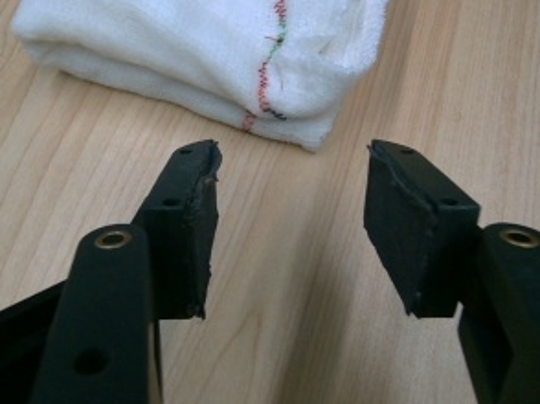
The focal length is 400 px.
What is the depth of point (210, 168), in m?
0.095
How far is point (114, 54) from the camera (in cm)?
14.7
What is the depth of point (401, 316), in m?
0.121
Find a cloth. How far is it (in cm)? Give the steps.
Position in the image: (237, 41)
Edges: (30, 56), (375, 56)
Apparent size = 375 - 30 = 345 px
Actual size: about 13.2 cm
Distance = focal length * actual size / apparent size = 400 * 13.2 / 345 = 15.3 cm
